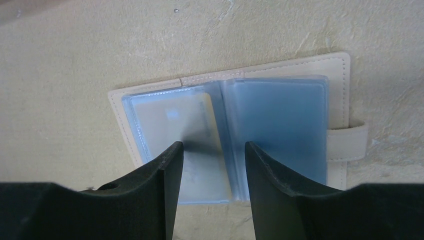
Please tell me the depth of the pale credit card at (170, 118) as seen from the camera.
15.3 cm
